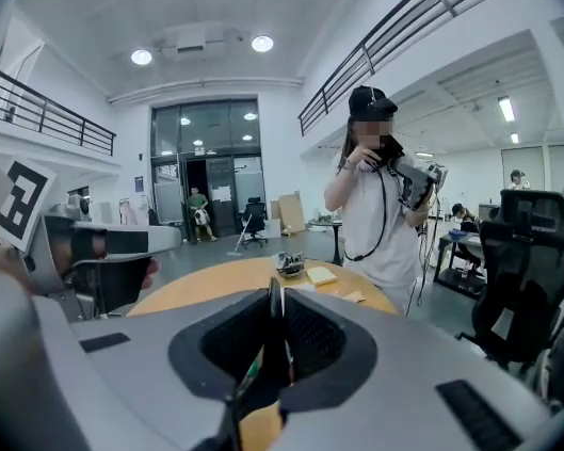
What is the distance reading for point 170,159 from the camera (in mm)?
3764

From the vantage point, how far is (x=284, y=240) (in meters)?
3.77

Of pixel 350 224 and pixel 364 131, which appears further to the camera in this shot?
pixel 350 224

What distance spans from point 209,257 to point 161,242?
3.19m

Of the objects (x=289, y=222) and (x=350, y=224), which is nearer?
(x=350, y=224)

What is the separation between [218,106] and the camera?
12.350ft

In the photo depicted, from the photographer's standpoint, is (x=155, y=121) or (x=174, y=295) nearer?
(x=174, y=295)

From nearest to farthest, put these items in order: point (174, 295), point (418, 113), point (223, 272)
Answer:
1. point (174, 295)
2. point (223, 272)
3. point (418, 113)

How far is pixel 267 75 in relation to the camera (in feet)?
11.13

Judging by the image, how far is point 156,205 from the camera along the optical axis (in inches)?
153.52

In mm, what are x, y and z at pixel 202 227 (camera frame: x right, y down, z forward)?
(-2280, 88, 4341)

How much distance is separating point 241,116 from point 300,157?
2.11 m

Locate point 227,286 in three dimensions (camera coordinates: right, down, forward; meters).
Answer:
(-0.247, 0.281, 0.705)

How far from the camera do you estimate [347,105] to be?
7.321 ft

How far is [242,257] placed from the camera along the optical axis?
2.90m

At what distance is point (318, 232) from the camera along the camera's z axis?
13.697 feet

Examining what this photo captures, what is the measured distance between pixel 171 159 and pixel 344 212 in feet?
16.12

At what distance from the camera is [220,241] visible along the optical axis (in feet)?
13.46

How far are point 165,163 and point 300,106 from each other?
432.0 cm

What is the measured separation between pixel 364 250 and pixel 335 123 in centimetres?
298.4

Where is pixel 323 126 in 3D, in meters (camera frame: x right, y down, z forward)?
(0.915, -2.147, 3.066)

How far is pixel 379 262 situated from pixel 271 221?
11.127ft

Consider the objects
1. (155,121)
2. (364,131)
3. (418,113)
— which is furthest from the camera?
(155,121)
